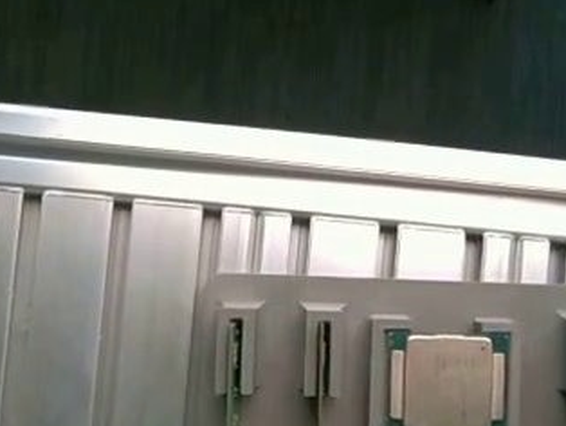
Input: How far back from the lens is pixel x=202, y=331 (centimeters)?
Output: It's about 31.5 centimeters away.
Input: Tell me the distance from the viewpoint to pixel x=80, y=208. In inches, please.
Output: I'd estimate 12.8 inches.
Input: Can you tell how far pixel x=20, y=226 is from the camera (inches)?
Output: Close to 12.9 inches.
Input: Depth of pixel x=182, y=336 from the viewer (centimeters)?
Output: About 31.8 centimeters.
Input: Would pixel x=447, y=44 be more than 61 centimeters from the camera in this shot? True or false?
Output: True.
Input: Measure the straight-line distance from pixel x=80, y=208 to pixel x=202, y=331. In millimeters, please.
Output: 78 millimeters or so.
